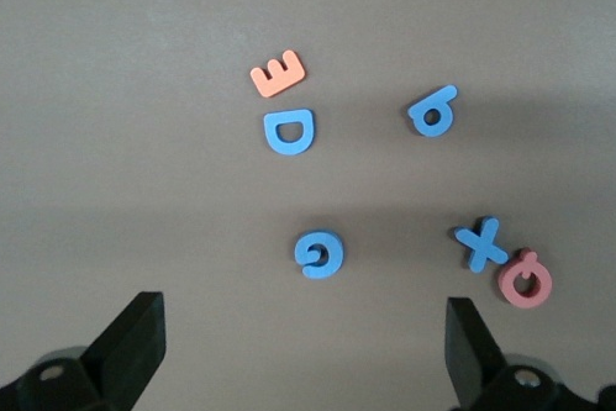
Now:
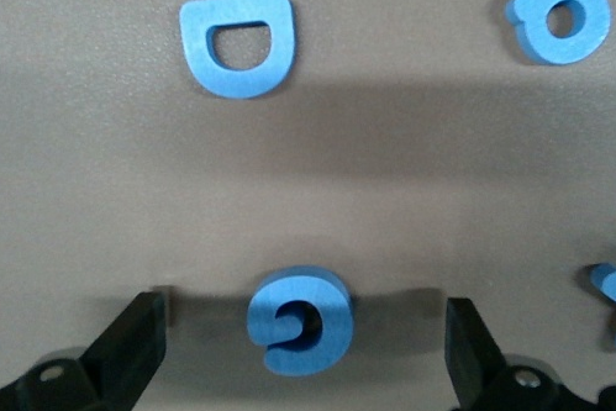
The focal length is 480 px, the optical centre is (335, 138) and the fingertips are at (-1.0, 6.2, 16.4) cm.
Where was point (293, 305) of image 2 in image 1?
[315, 246]
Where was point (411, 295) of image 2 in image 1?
[370, 241]
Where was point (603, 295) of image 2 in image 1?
[458, 240]
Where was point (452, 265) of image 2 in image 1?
[389, 228]
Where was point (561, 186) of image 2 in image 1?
[437, 191]
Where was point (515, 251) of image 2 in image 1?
[418, 221]
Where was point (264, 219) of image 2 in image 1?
[302, 207]
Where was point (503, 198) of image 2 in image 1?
[411, 197]
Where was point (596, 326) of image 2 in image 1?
[458, 256]
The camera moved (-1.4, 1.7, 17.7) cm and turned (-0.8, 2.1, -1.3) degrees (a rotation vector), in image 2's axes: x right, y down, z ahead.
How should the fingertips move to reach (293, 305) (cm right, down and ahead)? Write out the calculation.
In image 1: (315, 246)
Lens distortion: small
Corrected for the turn = (315, 246) rotated by (0.8, -2.1, 1.3) degrees = (295, 239)
Disparity in y = 239 − 305 = -66 px
Pixels from centre = 239 − 138 = 101 px
Depth = (focal length × move down − pixels from centre × move ahead) / disparity = (480 × 1.7 − 101 × 17.7) / (-66) = (816 − 1787.7) / (-66) = -971.7 / (-66) = 14.7 cm
Right of the camera = (x − centre x) × depth / focal length = (293 − 335) × 14.7 / 480 = -1.3 cm
Down from the camera = (y − centre y) × depth / focal length = (305 − 138) × 14.7 / 480 = 5.1 cm
From the fingertips = (right, down, depth) − fingertips = (-1.3, 5.1, 14.7) − (-1.0, 6.2, 16.4) = (-0.3, -1.1, -1.7) cm
Would the fingertips close on that exact spot? maybe
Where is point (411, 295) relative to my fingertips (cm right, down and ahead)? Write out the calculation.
In image 1: (370, 241)
Lens distortion: small
Corrected for the turn = (370, 241) rotated by (0.8, -2.1, 1.3) degrees = (350, 234)
Disparity in x = 350 − 411 = -61 px
Pixels from centre = 350 − 335 = 15 px
Depth = (focal length × move right − pixels from centre × move ahead) / disparity = (480 × (-1.4) − 15 × 17.7) / (-61) = (-672 − 265.5) / (-61) = -937.5 / (-61) = 15.4 cm
Right of the camera = (x − centre x) × depth / focal length = (411 − 335) × 15.4 / 480 = 2.4 cm
Down from the camera = (y − centre y) × depth / focal length = (295 − 138) × 15.4 / 480 = 5.0 cm
From the fingertips = (right, down, depth) − fingertips = (2.4, 5.0, 15.4) − (-1.0, 6.2, 16.4) = (3.4, -1.2, -1.0) cm
Would the fingertips close on that exact spot? maybe
